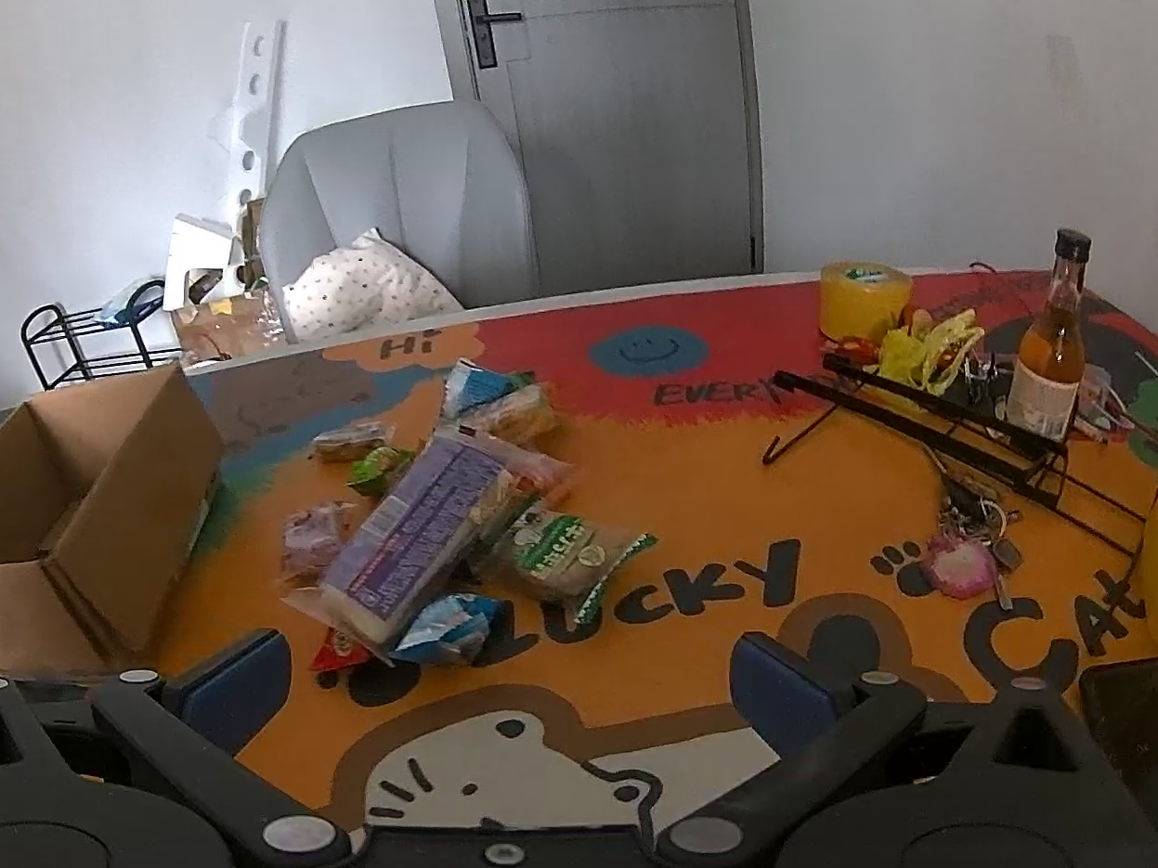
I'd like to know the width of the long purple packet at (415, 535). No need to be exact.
Roughly 48 mm.
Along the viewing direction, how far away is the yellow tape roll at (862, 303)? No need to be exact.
Estimated at 480 mm.
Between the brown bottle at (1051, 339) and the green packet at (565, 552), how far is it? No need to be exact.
345 mm or so.
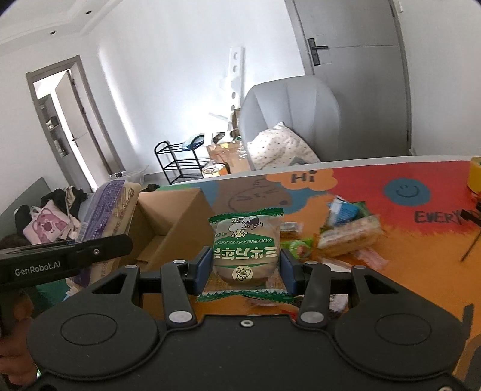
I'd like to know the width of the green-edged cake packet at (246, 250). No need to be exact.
Roughly 41 mm.
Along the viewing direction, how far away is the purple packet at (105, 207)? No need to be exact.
Estimated at 164 mm.
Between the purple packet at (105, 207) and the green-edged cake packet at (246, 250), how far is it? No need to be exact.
126 mm or so.
